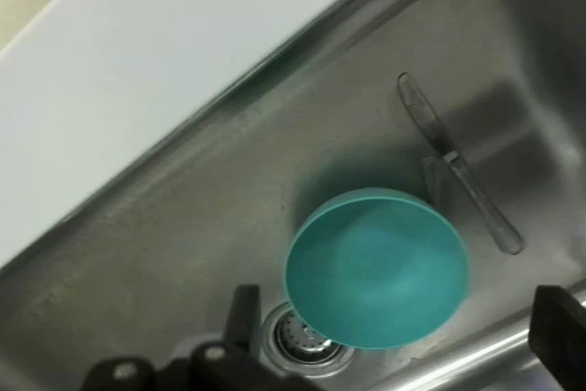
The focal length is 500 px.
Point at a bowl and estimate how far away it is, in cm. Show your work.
Pixel: (376, 272)
Endpoints: (323, 335), (429, 207)
Apparent span = sqrt((429 - 323)**2 + (335 - 207)**2) = 166 px
Physical span ~ 17.7 cm
Distance from the camera = focal length * physical span / apparent span = 500 * 17.7 / 166 = 53.3 cm
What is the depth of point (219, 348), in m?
0.117
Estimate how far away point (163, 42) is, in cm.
30.2
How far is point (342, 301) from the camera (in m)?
0.560
